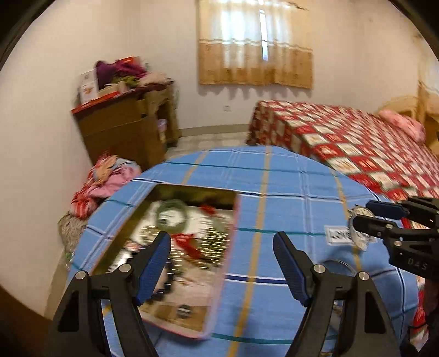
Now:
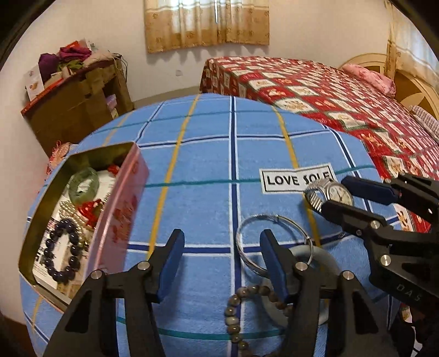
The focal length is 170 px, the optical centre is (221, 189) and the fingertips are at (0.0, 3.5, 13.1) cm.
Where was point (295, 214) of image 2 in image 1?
[348, 259]
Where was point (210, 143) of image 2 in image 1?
[289, 200]
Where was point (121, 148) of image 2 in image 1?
[218, 192]
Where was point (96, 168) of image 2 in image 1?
[185, 202]
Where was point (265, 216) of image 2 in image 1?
[329, 261]
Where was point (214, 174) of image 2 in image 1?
[294, 227]
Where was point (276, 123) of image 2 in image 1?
[335, 186]
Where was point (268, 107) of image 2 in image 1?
[327, 169]
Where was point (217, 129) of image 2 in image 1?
[292, 187]
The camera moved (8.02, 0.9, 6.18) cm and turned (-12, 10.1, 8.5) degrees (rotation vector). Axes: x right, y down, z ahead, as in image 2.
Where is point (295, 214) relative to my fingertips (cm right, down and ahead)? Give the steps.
In image 1: (348, 259)
Lens distortion: too large to triangulate
Depth by eye: about 15.8 cm
Right of the camera: about 7.5 cm
Down from the camera: about 2.5 cm
Offset = (right, down, depth) - fingertips = (7.5, 2.5, 15.8) - (0.0, 3.5, 13.1) = (7.5, -1.0, 2.7) cm
Between the fingers? no
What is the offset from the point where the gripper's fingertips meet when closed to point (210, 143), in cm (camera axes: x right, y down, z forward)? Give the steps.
In image 1: (289, 200)
Lens distortion: too large to triangulate
Depth by eye: about 23.2 cm
Right of the camera: about -1.5 cm
Down from the camera: about -6.5 cm
Offset = (right, down, depth) - fingertips = (-1.5, -6.5, 23.2) - (0.0, 3.5, 13.1) = (-1.5, -10.0, 10.1) cm
Between the fingers? no
